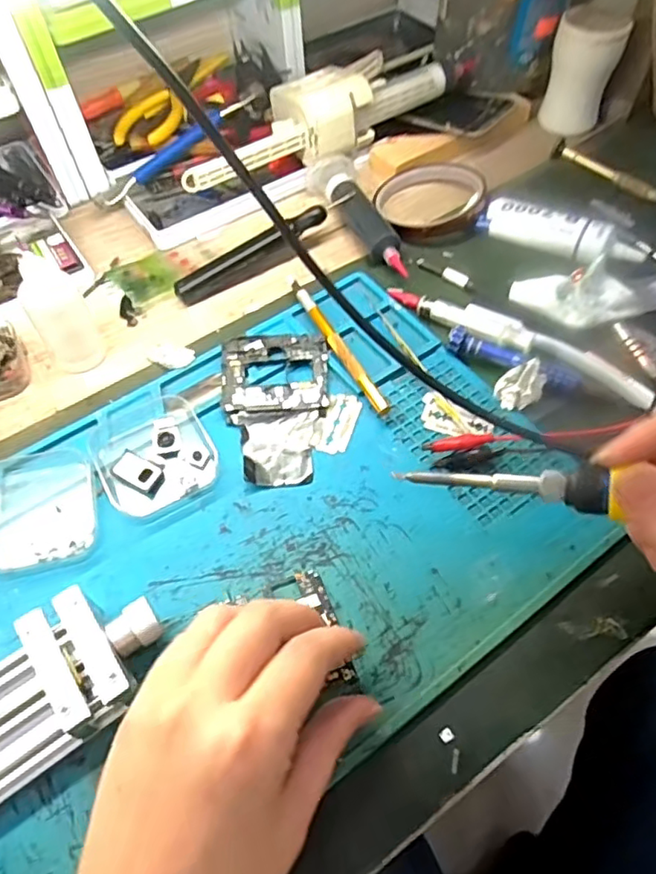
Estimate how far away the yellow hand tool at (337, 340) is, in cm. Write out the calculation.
Opposite edges: (292, 283), (386, 413)
Real size across the view: about 10.5 cm
Apparent size = sqrt((386 - 292)^2 + (413 - 283)^2) = 160 px
Focal length: about 590 px
Distance = focal length * real size / apparent size = 590 * 10.5 / 160 = 38.7 cm
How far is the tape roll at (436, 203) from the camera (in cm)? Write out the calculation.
Opposite edges: (372, 200), (486, 200)
Real size across the view: about 9.0 cm
Apparent size = 486 - 372 = 114 px
Distance = focal length * real size / apparent size = 590 * 9.0 / 114 = 46.6 cm
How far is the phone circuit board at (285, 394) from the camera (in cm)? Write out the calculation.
Opposite edges: (222, 380), (327, 380)
Real size across the view: about 6.7 cm
Apparent size = 327 - 222 = 105 px
Distance = focal length * real size / apparent size = 590 * 6.7 / 105 = 37.6 cm
